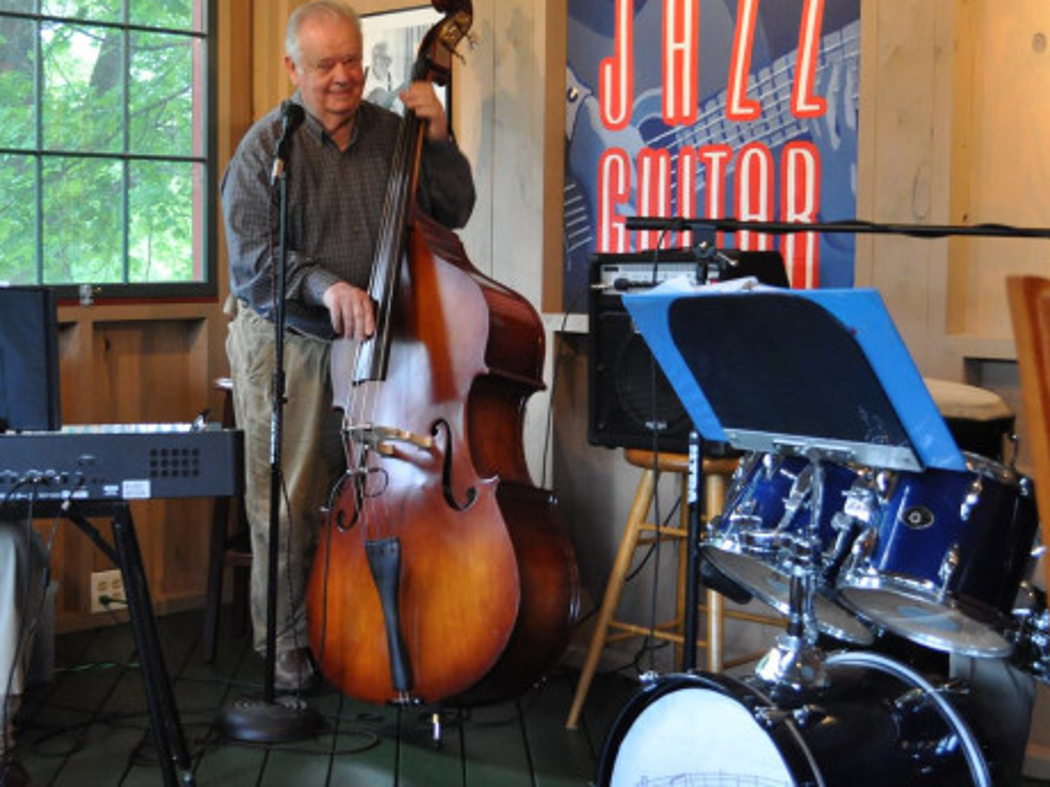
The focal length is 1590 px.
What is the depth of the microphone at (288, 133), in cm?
338.4
